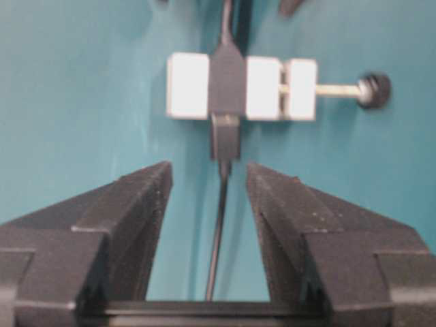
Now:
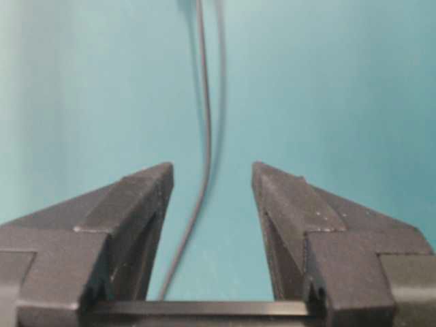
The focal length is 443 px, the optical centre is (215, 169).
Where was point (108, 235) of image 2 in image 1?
on the gripper
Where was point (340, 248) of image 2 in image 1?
on the gripper
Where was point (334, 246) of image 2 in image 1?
on the gripper
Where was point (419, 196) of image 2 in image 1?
out of view
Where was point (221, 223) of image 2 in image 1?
out of view
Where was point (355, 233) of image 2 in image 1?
on the gripper
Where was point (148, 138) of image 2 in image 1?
out of view
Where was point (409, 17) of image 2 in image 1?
out of view
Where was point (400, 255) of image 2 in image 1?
on the gripper
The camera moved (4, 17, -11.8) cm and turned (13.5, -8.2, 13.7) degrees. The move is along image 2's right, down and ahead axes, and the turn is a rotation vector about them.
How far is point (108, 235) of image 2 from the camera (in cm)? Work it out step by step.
Same point in image 1: it moves with the camera, so can't triangulate
Depth by eye ≈ 7.9 cm
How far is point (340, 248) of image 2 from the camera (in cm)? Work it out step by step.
Same point in image 1: it moves with the camera, so can't triangulate
Depth by eye ≈ 7.8 cm
